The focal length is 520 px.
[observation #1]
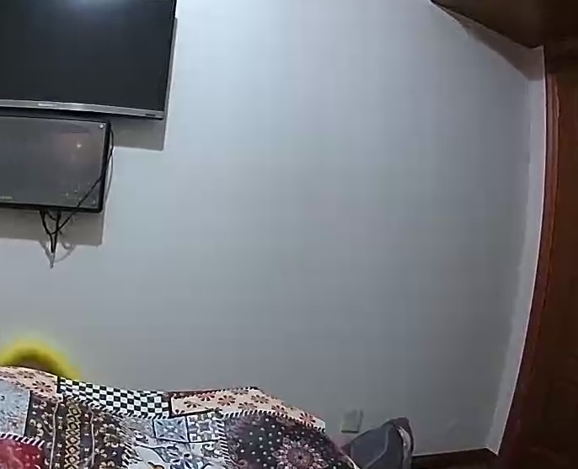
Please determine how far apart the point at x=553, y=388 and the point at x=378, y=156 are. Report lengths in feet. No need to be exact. 4
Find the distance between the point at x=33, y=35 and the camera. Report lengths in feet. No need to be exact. 5
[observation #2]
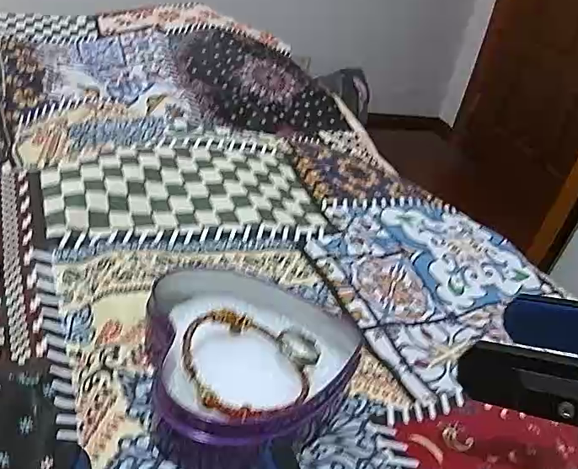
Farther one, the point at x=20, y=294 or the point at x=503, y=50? point at x=503, y=50
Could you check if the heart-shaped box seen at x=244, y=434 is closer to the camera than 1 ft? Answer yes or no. Yes.
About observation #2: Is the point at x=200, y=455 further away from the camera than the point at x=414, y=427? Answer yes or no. No.
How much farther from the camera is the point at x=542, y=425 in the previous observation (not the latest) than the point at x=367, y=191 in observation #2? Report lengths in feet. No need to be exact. 5
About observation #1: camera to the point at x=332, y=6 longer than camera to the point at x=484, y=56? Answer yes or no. No.
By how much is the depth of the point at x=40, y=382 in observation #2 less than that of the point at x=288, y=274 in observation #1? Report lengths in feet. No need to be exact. 5
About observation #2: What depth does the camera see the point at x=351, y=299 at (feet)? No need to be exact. 1
